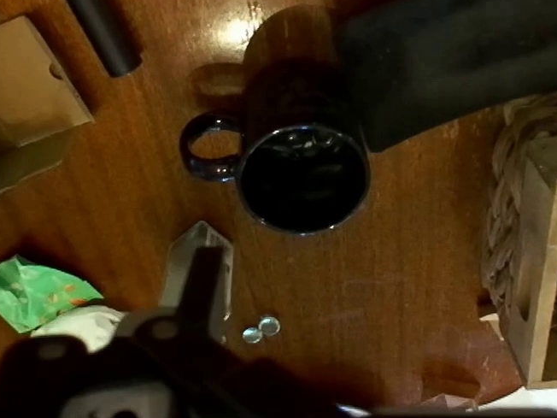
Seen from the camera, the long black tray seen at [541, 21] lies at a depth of 0.41 metres.
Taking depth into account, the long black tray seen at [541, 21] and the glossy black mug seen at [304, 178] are 0.19 metres apart.
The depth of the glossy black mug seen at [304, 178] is 0.42 metres.
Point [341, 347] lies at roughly 0.62 metres from the camera.
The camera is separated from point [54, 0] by 0.41 metres.
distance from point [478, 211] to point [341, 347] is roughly 0.20 metres
